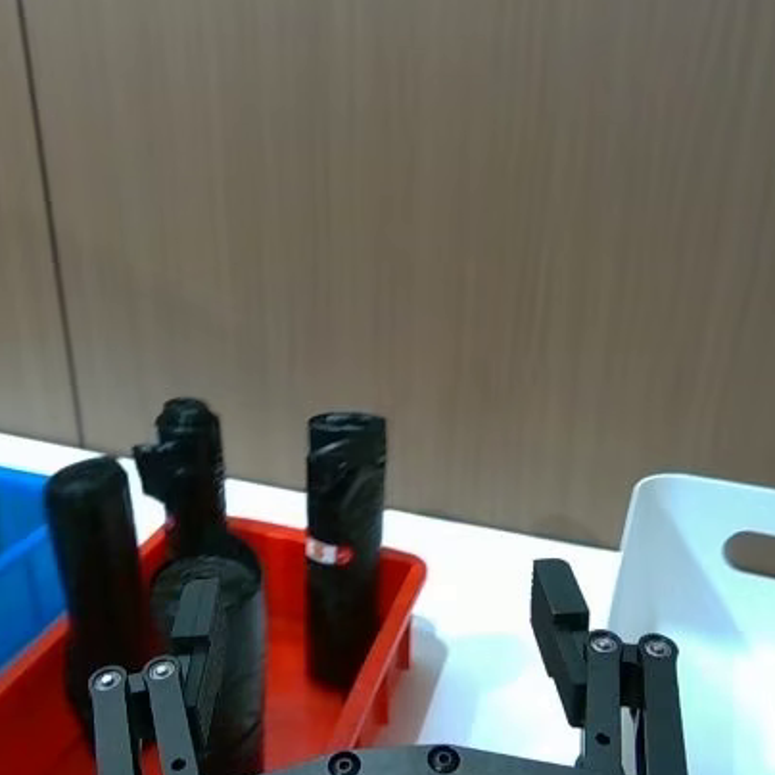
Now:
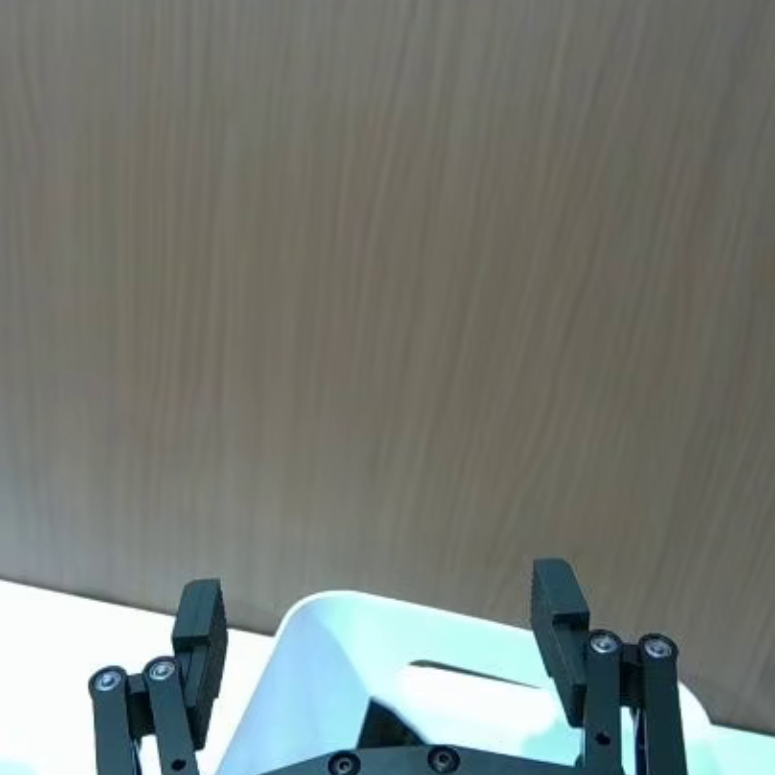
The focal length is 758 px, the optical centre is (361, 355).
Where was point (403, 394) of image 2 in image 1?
[703, 328]
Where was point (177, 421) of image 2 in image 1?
[509, 363]
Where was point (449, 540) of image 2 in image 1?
[745, 454]
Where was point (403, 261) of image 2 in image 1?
[703, 218]
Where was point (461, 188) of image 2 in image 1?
[753, 154]
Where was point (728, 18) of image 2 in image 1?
out of view
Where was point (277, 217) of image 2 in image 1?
[597, 193]
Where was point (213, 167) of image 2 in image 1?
[546, 159]
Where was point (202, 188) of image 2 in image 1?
[536, 176]
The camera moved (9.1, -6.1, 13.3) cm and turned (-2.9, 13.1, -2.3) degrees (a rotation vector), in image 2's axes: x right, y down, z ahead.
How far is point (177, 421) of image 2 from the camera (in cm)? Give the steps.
In image 1: (509, 363)
Lens distortion: small
With the camera's turn undone = (509, 363) rotated by (2.9, -13.1, 2.3) degrees = (334, 327)
Disparity in x = 334 - 177 = 157 px
Pixels from centre = 334 - 361 = -27 px
Depth = (focal length × move right - pixels from centre × move ahead) / disparity = (758 × 9.1 - (-27) × 13.3) / 157 = (6897.8 - (-359.1)) / 157 = 7256.9 / 157 = 46.2 cm
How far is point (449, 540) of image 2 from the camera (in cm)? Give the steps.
In image 1: (745, 454)
Lens distortion: small
With the camera's turn undone = (745, 454) rotated by (2.9, -13.1, 2.3) degrees = (542, 419)
Disparity in y = 419 - 540 = -121 px
Pixels from centre = 419 - 355 = 64 px
Depth = (focal length × move down - pixels from centre × move ahead) / disparity = (758 × (-6.1) - 64 × 13.3) / (-121) = (-4623.8 - 851.2) / (-121) = -5475 / (-121) = 45.2 cm
